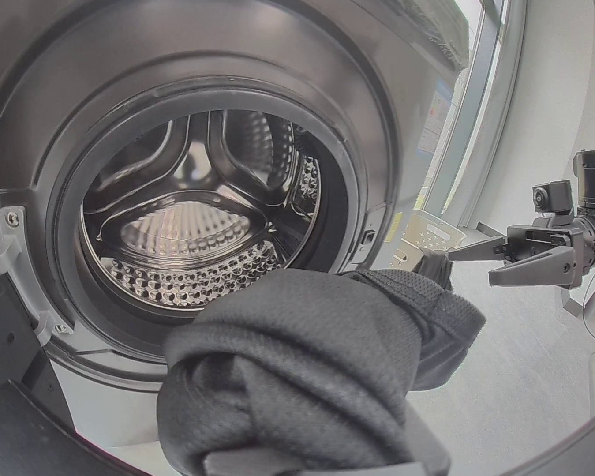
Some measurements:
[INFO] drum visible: True
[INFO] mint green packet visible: False
